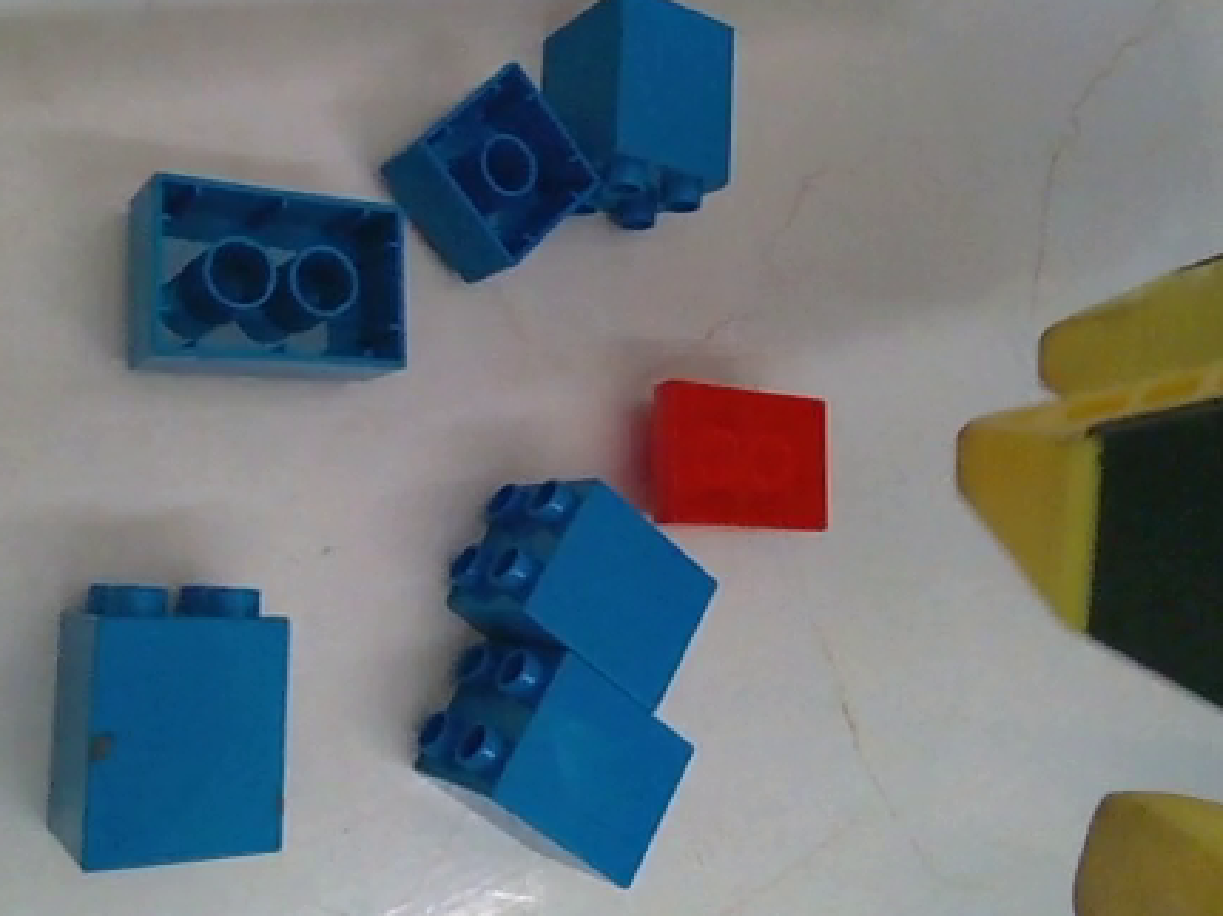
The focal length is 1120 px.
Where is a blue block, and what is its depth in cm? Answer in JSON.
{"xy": [487, 183], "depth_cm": 22.7}
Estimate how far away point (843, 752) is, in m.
0.296
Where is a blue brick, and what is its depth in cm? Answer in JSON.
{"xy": [575, 570], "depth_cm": 21.8}
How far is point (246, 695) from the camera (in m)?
0.182
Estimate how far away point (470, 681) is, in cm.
22.9
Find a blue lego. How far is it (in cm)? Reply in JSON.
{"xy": [254, 283], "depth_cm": 20.4}
